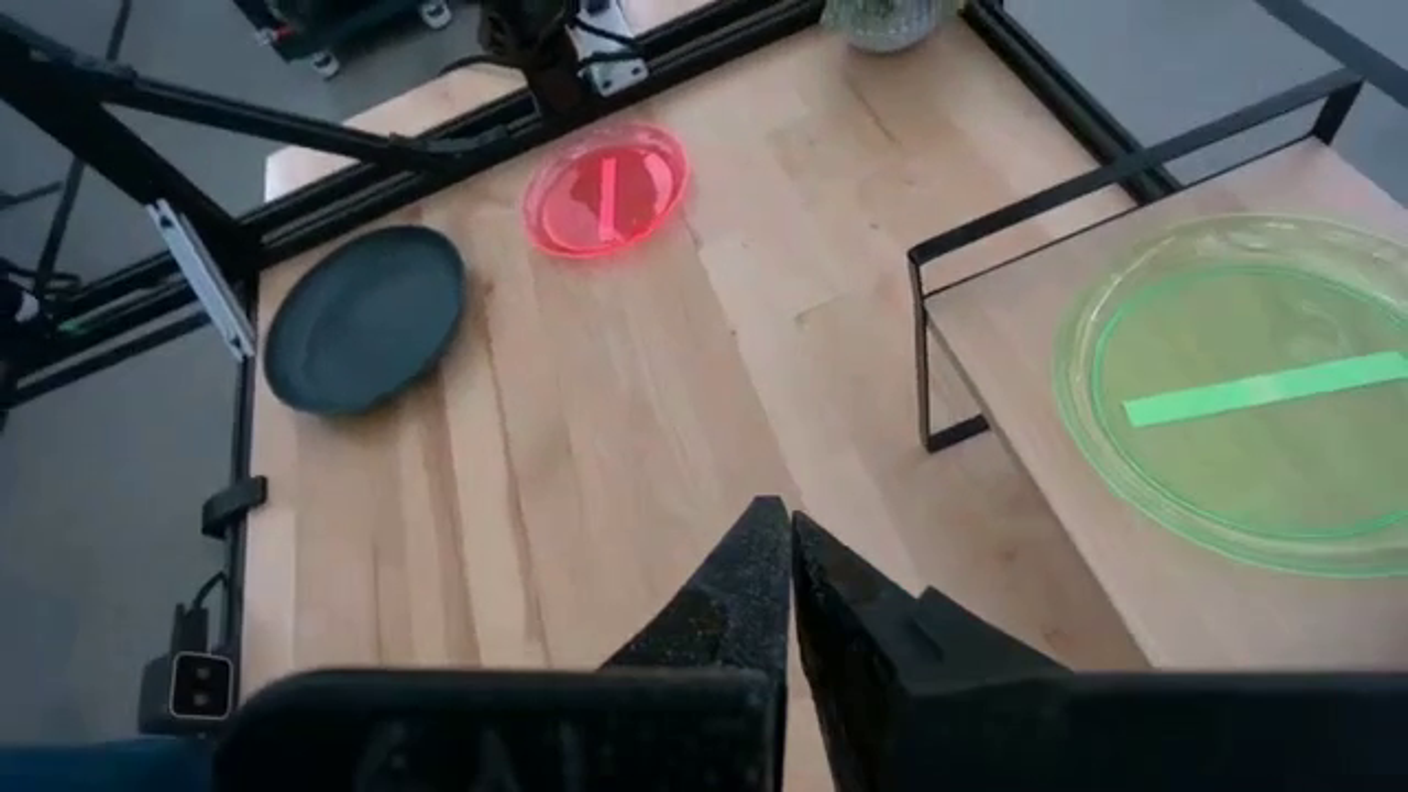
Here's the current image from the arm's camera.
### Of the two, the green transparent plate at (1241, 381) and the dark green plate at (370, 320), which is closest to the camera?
The green transparent plate

